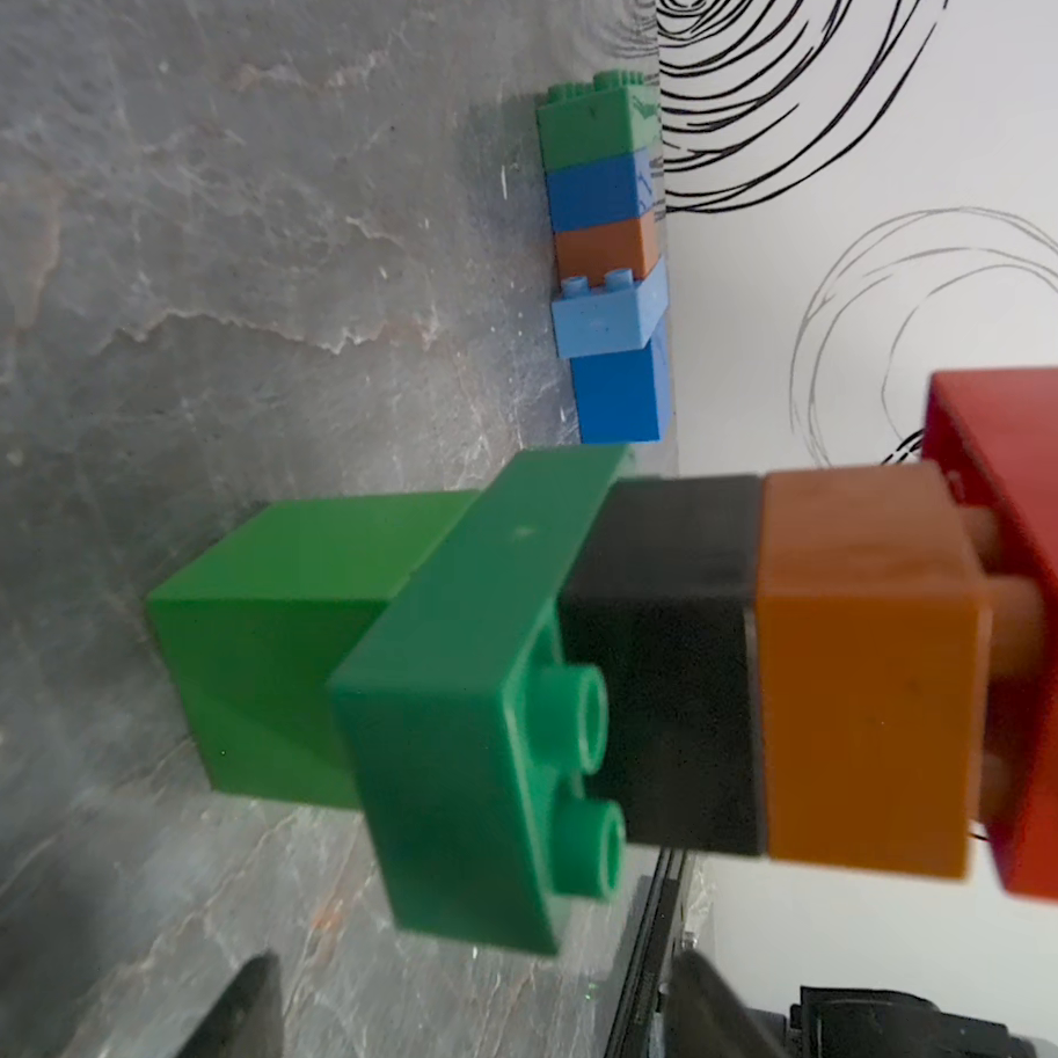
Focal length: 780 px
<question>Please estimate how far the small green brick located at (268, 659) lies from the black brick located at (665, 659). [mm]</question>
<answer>roughly 51 millimeters</answer>
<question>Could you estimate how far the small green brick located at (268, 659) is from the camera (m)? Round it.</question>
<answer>roughly 0.10 meters</answer>
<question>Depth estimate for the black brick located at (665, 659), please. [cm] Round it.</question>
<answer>roughly 8 centimeters</answer>
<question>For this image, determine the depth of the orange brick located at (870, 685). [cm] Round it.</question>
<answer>roughly 7 centimeters</answer>
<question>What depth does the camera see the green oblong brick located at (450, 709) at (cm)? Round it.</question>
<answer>roughly 7 centimeters</answer>
